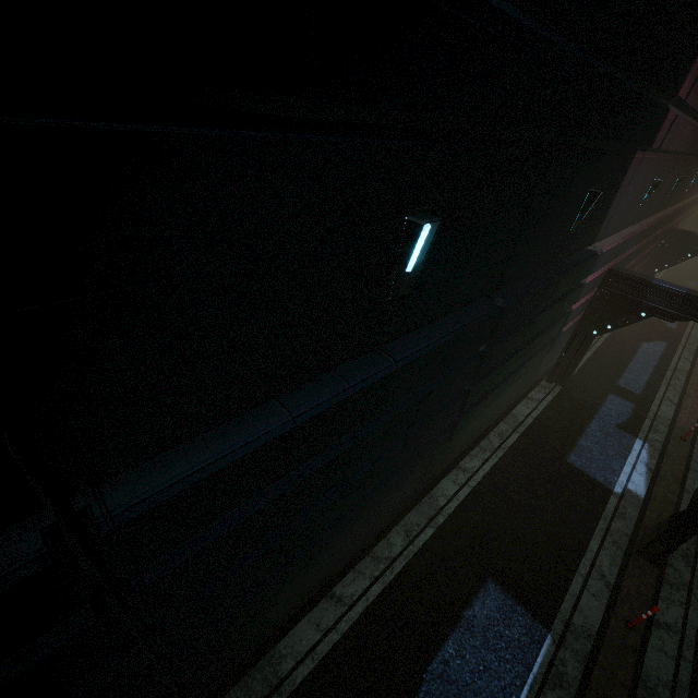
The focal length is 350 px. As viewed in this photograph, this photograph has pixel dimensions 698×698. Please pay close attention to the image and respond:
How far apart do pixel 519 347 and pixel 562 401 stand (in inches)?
263

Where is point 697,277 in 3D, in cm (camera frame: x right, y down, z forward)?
(2897, -594, 2902)

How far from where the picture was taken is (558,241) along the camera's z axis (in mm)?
6984

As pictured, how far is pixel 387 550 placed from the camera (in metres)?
8.14

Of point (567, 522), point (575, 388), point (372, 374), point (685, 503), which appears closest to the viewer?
point (372, 374)

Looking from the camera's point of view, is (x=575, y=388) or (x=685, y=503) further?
(x=575, y=388)

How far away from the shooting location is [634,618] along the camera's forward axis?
7547mm

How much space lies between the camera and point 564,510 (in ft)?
31.3

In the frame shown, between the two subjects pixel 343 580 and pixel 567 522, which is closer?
pixel 343 580

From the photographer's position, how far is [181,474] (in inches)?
104

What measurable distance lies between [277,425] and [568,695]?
8.05 metres

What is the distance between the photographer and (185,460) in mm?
2738

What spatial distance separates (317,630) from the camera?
6754 millimetres

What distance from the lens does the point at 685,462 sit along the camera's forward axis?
37.8 ft

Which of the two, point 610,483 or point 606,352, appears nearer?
point 610,483

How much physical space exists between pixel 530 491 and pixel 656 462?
5123 millimetres

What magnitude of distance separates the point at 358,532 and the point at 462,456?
4.82 m

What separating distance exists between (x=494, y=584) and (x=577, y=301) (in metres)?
8.16

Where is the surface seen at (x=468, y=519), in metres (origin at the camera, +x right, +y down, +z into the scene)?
(3.08, 4.40, 9.00)

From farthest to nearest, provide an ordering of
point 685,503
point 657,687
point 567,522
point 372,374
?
point 685,503 > point 567,522 > point 657,687 > point 372,374

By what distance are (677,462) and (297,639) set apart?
42.2 feet

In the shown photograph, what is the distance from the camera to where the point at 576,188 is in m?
6.14

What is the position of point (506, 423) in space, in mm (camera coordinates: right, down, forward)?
(5454, 2585, 12078)
